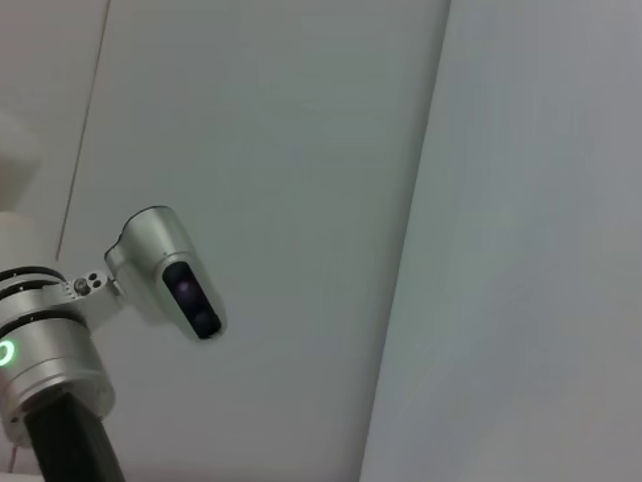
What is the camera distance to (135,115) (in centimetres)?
79.7

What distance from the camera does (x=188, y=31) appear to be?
0.807m

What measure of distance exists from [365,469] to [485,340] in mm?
246

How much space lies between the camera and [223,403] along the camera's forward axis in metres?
0.866

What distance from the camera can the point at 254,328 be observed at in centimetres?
87.0

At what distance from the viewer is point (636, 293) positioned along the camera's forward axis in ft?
2.096

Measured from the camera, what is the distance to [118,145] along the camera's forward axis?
31.27 inches

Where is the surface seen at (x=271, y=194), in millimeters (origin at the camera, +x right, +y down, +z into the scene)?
(-53, -50, 860)

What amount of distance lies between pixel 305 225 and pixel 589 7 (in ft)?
1.170

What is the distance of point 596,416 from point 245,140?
434 millimetres

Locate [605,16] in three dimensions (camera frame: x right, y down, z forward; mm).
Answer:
(248, -196, 707)

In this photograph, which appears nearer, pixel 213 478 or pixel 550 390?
pixel 550 390

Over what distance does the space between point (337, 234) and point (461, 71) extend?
0.224m

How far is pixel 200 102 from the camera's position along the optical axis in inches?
32.26

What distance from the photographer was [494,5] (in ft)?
2.765

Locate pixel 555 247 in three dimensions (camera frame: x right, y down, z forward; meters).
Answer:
(0.209, 0.006, 0.720)

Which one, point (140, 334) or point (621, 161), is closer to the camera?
point (621, 161)

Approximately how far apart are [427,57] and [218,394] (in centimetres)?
44.3

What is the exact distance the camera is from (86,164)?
785mm

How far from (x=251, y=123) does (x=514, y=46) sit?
0.913ft
